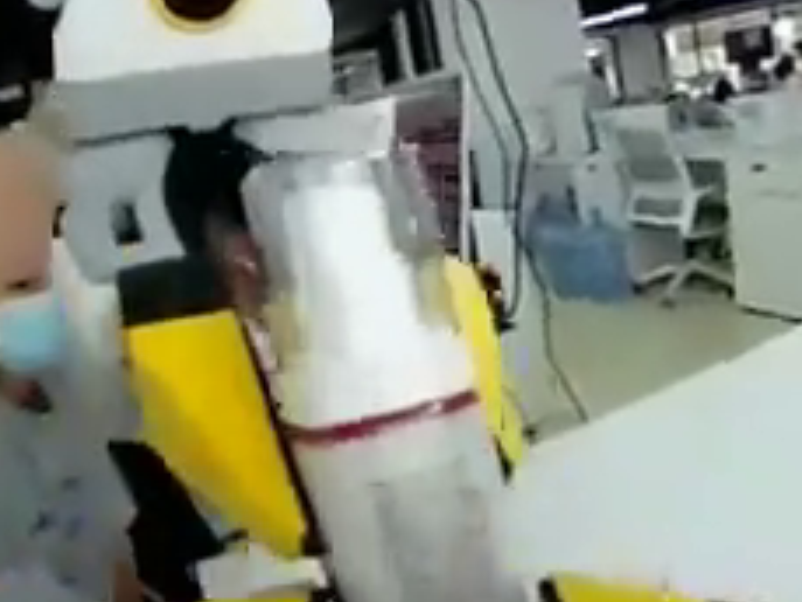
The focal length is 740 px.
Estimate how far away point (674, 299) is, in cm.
347.6
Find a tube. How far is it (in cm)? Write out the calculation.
Location: (362, 351)
Endpoints: (317, 518), (499, 467)
Size in pixels = √((499 − 317)² + (518 − 467)²) = 189 px
Physical size ≈ 2.7 cm
Distance from the camera = focal length × physical size / size in pixels = 740 × 2.7 / 189 = 10.6 cm
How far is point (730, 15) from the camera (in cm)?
511.5
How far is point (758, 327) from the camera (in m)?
2.88
